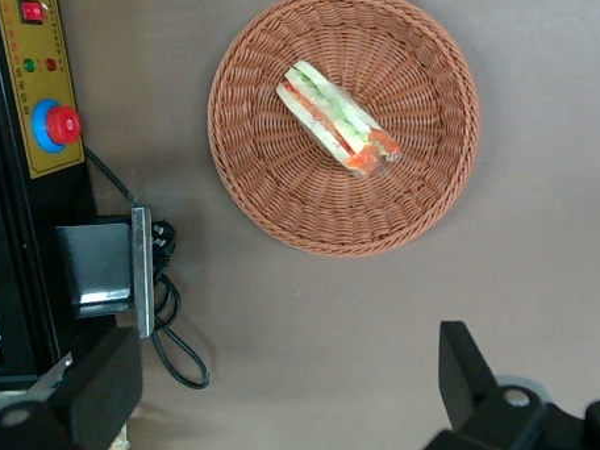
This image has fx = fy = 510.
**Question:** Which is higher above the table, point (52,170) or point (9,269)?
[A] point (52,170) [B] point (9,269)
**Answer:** [B]

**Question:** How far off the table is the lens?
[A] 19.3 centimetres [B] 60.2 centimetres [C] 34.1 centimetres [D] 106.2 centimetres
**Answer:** [B]

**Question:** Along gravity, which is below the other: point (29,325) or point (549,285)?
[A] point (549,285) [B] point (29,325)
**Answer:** [A]

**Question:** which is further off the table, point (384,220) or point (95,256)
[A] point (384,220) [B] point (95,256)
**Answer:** [B]

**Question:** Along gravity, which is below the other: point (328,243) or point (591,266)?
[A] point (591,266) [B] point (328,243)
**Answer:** [A]

